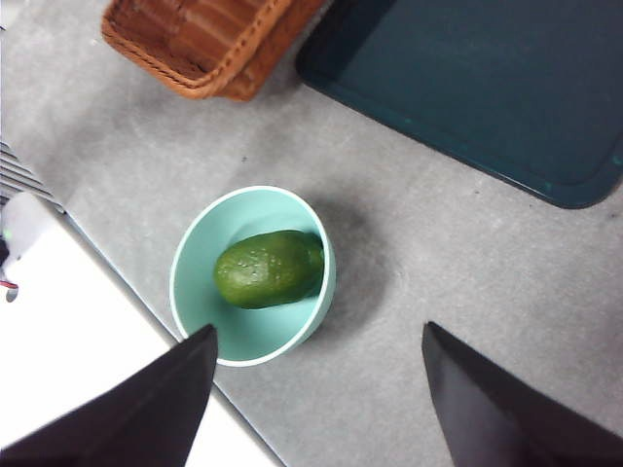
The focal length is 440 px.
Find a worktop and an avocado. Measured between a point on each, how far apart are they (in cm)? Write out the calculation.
Worktop: at (458, 263), depth ≈ 29.3 cm
Avocado: at (271, 269), depth ≈ 28.8 cm
Offset in the image plane ≈ 12.4 cm
Depth offset = 29.3 - 28.8 = 0.5 cm
Straight-line distance = sqrt(offset in the image plane^2 + depth offset^2) = sqrt(12.4^2 + 0.5^2) = 12.4 cm
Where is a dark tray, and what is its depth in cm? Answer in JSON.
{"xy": [488, 88], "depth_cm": 31.7}
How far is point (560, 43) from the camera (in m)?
0.306
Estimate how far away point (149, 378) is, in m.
0.090
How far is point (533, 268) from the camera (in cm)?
27.4
